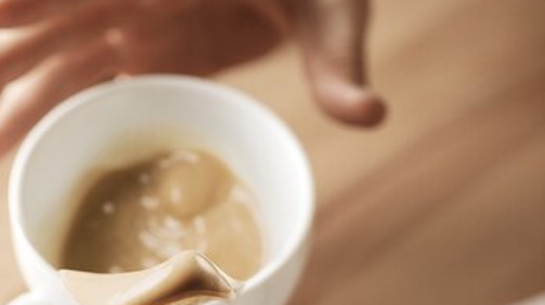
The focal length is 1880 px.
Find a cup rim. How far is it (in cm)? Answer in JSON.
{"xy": [193, 88], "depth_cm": 58.7}
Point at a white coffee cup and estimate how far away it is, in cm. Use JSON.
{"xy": [137, 138], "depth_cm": 58.7}
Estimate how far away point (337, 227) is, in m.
0.649
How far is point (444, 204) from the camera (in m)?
0.663
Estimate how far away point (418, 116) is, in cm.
69.7
